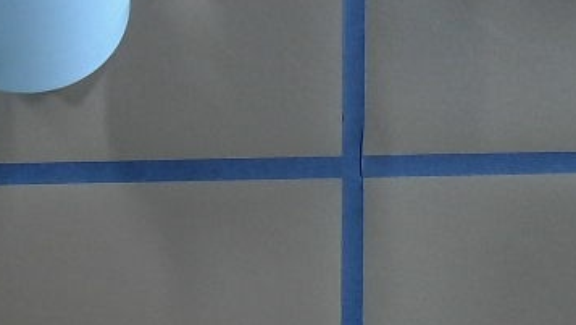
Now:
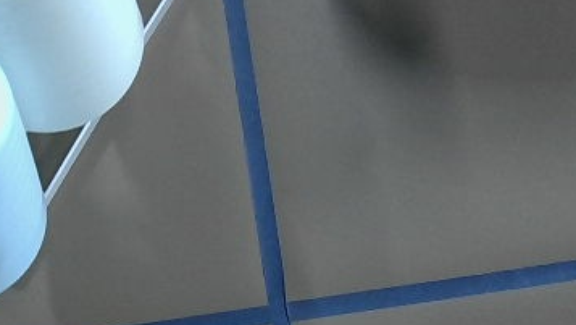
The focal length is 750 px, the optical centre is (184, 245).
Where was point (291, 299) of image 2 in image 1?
[367, 153]
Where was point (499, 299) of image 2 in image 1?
out of view
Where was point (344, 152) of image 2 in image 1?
out of view
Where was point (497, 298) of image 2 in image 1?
out of view
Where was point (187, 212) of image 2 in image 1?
[269, 41]
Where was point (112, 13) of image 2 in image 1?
out of view
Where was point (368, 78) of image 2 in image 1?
out of view
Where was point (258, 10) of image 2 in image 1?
out of view
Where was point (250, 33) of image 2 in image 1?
out of view
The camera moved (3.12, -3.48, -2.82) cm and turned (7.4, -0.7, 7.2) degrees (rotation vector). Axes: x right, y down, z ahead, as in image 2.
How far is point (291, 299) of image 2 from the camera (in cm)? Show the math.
Match in image 1: (367, 153)
Lens distortion: small
Corrected for the turn = (367, 153) rotated by (-7.4, 0.7, -7.2) degrees = (368, 227)
Shift in x = 368 - 291 = 77 px
Pixels from centre = 368 - 184 = 184 px
Depth = (focal length * move right - pixels from centre * move ahead) / shift = (750 * 3.12 - 184 * (-2.82)) / 77 = (2340 - (-518.88)) / 77 = 2858.88 / 77 = 37.1 cm
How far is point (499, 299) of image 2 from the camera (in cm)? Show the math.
Match in image 1: out of view, so can't triangulate
Depth ~ 36.5 cm
